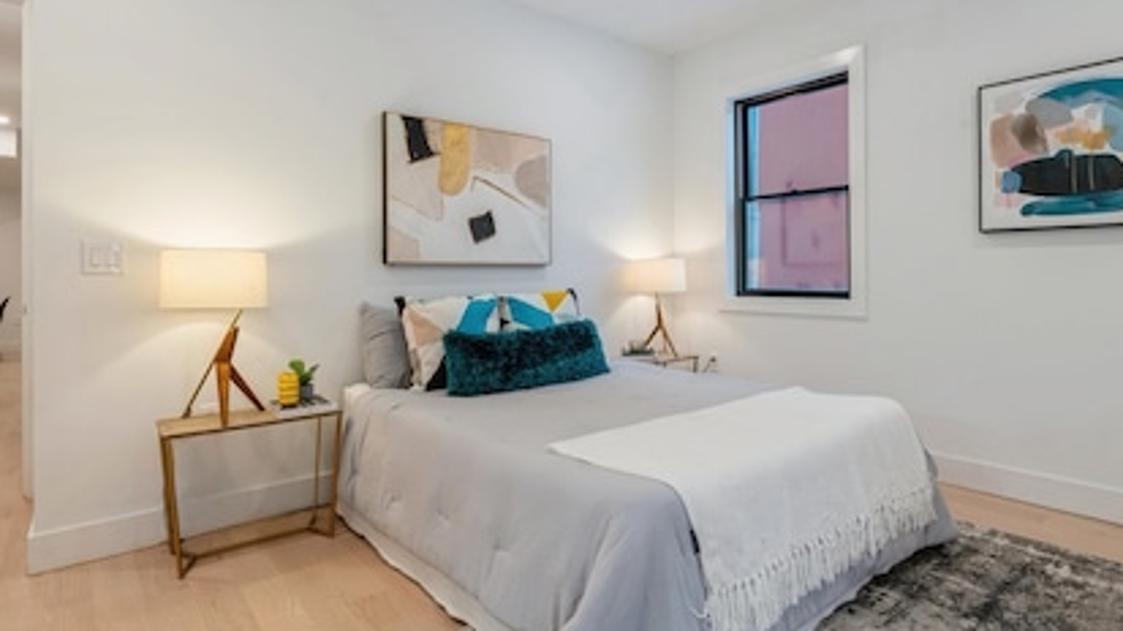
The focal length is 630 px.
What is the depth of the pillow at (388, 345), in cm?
295.7
